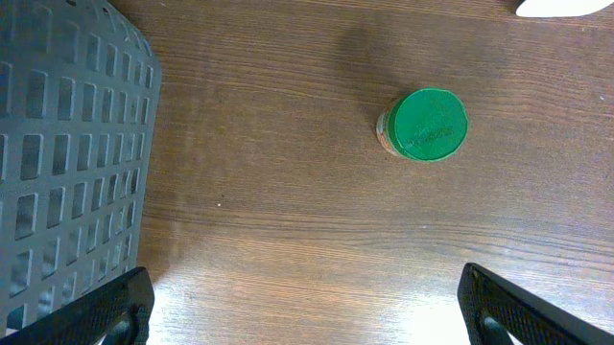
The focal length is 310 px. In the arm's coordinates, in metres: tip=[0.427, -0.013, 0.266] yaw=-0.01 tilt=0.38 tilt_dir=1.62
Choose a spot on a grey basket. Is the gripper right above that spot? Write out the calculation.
Grey basket: at (67, 144)
Going straight down, the gripper lands at: (313, 183)
Error right in the image ≈ -0.170 m
Error up in the image ≈ 0.043 m
Image right, in the arm's axes = (cos(yaw), sin(yaw)) = (cos(-0.01), sin(-0.01)) = (1.000, -0.010)
Image up, in the arm's axes = (-sin(yaw), cos(yaw)) = (0.010, 1.000)
Move = error right * image right + error up * image up = -0.170 * (1.000, -0.010) + 0.043 * (0.010, 1.000) = (-0.170, 0.045) m
New position = tip + move = (0.427, -0.013) + (-0.170, 0.045) = (0.257, 0.032) m
Distance to move = sqrt((-0.170)^2 + 0.045^2) = 0.176 m
Lined up (within 0.02 m)? 0.176 >= 0.02, so no
